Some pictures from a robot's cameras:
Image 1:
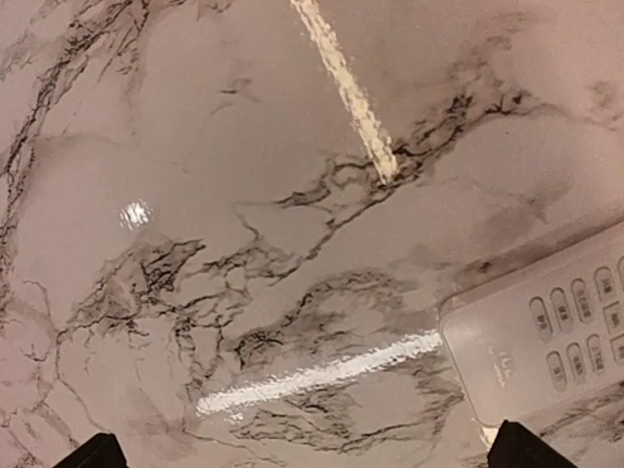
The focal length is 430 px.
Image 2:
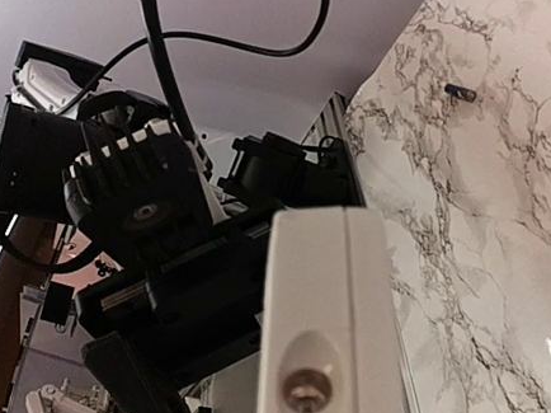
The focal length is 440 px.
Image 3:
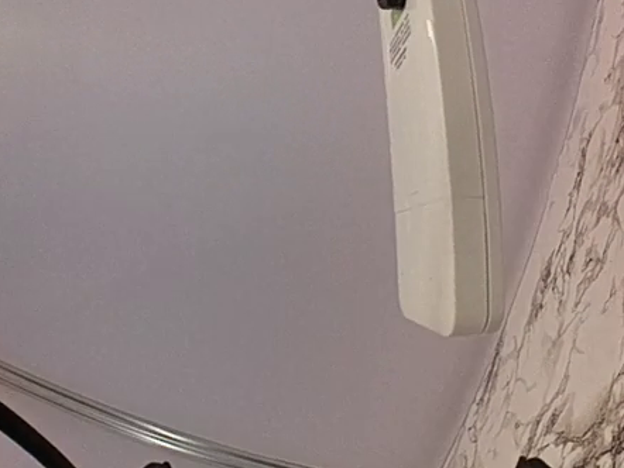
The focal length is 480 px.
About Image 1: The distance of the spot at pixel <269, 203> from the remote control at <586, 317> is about 12.7 cm.
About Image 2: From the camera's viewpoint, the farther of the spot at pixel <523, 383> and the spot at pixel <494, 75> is the spot at pixel <494, 75>.
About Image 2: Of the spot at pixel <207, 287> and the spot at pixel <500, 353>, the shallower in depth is the spot at pixel <207, 287>.
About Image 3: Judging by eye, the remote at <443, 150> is 11.6 cm from the camera.
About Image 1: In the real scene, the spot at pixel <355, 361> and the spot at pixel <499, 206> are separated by 8.5 cm, point to point.
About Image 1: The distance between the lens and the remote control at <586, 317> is 13.0 cm.
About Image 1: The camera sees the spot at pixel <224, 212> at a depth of 17.7 cm.
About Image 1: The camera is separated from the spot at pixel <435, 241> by 15.6 cm.
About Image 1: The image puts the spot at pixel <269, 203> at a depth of 17.1 cm.
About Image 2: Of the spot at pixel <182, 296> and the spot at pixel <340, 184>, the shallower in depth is the spot at pixel <182, 296>.
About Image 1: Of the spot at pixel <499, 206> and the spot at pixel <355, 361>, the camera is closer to the spot at pixel <499, 206>.
